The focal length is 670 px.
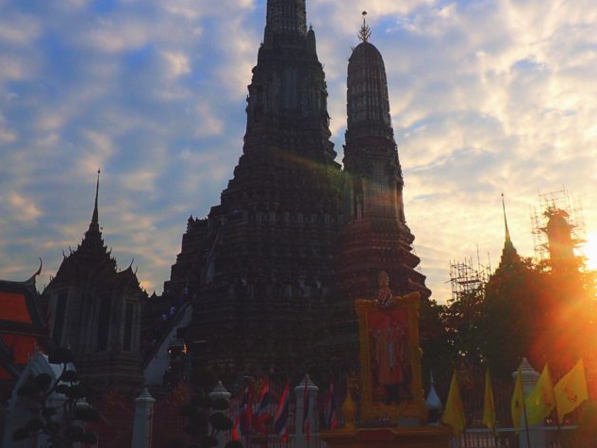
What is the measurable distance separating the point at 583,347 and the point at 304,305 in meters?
28.7

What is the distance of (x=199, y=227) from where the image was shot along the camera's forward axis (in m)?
74.5

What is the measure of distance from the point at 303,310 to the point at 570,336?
92.5ft

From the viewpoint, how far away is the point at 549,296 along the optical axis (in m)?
28.9

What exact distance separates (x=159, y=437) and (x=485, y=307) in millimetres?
15673

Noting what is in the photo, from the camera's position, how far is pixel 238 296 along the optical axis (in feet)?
180

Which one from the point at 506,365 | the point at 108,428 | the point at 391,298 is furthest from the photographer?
the point at 506,365

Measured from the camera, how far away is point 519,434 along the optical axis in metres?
17.1

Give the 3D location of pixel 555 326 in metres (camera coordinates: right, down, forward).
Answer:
(10.99, 4.39, 28.56)

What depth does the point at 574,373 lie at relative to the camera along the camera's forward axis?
16.2 m

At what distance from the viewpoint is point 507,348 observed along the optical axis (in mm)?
28962

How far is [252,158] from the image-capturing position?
64.4 meters

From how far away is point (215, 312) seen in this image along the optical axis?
2107 inches

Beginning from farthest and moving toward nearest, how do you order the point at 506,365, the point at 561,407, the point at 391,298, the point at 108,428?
the point at 506,365
the point at 108,428
the point at 391,298
the point at 561,407

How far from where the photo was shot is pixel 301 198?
62789mm

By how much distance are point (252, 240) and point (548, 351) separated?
3409cm

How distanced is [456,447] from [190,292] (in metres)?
47.1

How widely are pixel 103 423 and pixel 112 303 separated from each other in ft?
84.6

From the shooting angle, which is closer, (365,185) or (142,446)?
(142,446)

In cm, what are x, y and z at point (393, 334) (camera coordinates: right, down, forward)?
(269, 310, 1892)

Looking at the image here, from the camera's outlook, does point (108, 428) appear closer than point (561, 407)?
No

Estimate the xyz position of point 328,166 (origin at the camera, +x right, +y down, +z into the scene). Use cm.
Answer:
(306, -581, 6705)

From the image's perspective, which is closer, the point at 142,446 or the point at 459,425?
the point at 459,425
